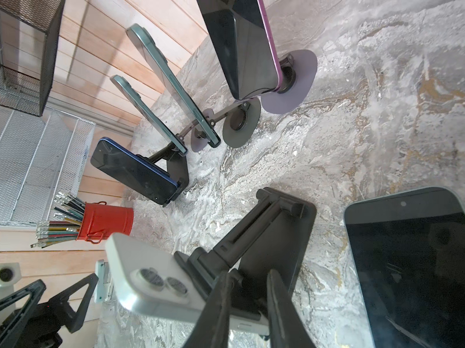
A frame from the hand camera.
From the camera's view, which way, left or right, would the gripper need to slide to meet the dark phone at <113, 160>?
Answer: Left.
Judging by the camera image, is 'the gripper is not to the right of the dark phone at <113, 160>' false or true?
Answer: False.
